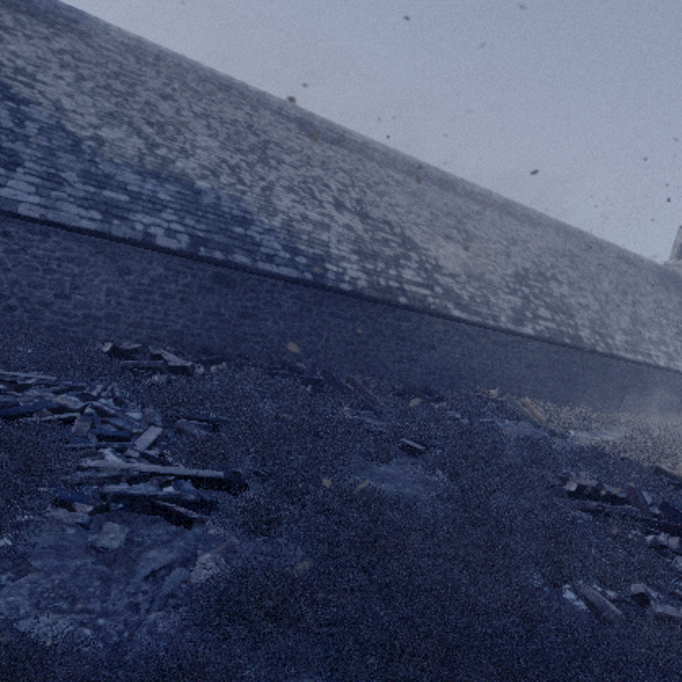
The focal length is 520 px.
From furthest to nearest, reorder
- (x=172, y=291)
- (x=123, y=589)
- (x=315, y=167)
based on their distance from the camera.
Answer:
(x=315, y=167) → (x=172, y=291) → (x=123, y=589)

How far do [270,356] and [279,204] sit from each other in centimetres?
478

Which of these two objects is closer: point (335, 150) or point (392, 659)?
point (392, 659)

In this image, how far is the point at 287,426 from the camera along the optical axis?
8903 mm

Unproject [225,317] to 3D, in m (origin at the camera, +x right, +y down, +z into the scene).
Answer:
(-2.94, -0.58, 14.28)

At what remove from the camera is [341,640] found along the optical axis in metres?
3.91

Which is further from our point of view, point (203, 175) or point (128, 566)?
point (203, 175)

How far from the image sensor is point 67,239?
1257 centimetres

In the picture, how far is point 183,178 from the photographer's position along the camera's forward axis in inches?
591

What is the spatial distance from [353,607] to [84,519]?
287 centimetres

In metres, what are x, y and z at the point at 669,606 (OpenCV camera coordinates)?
(3.49, 2.82, 4.99)

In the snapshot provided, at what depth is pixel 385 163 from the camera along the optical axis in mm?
21906

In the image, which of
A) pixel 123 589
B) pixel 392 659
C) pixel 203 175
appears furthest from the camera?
pixel 203 175

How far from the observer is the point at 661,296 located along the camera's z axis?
28.1 meters

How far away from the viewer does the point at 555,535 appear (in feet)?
20.9

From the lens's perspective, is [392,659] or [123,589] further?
[123,589]

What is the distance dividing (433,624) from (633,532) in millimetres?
5065

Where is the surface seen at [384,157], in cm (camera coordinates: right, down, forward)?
(190, -752, 2204)

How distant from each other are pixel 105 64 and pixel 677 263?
33.0 meters

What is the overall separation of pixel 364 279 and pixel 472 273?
5.56m

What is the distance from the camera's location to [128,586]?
4.39 meters

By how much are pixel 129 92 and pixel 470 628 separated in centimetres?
1691

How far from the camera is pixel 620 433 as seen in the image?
1863cm
